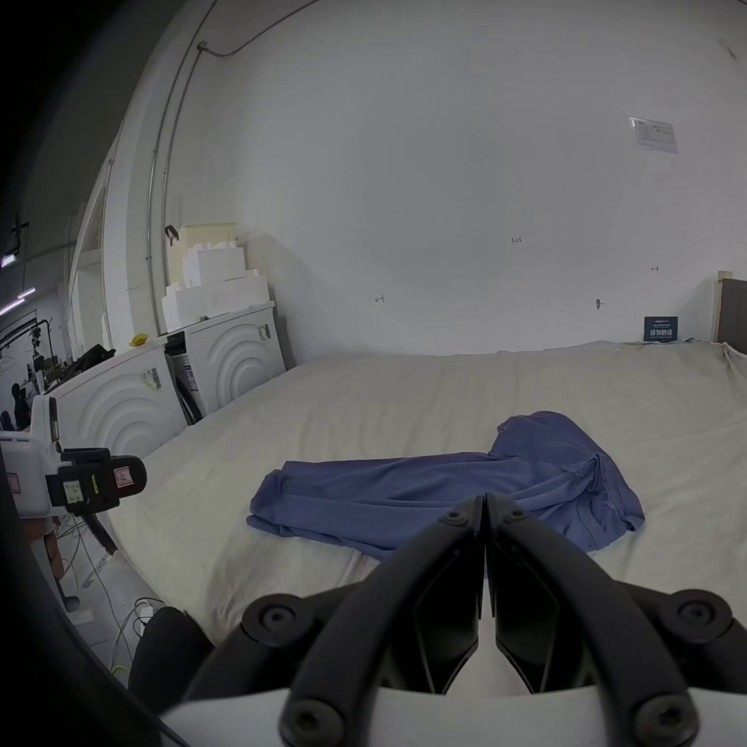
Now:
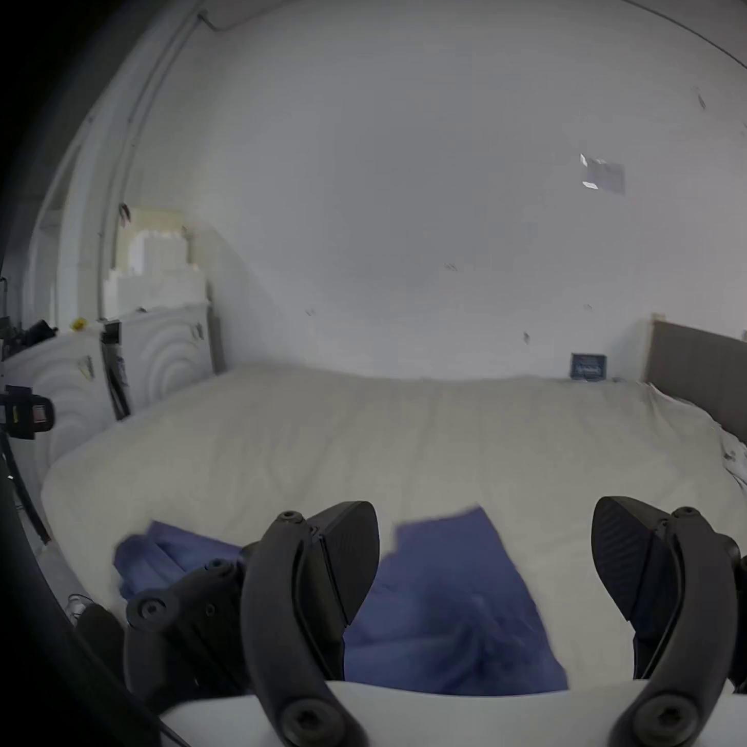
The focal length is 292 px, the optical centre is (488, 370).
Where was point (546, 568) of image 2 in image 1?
[654, 521]
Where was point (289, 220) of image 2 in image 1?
[344, 214]
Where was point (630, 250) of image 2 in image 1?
[689, 208]
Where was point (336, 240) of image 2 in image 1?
[396, 227]
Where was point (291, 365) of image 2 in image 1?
[364, 352]
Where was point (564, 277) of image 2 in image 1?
[628, 241]
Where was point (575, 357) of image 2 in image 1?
[648, 320]
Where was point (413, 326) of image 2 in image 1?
[484, 302]
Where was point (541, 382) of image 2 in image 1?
[616, 347]
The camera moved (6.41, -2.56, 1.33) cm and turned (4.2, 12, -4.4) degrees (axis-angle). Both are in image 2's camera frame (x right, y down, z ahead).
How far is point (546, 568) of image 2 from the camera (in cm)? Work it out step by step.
Same point in image 1: (654, 521)
Lens distortion: too large to triangulate
Depth by eye ≈ 35.7 cm
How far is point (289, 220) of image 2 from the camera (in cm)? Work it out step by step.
Same point in image 1: (344, 214)
Lens distortion: too large to triangulate
Depth by eye ≈ 103.8 cm
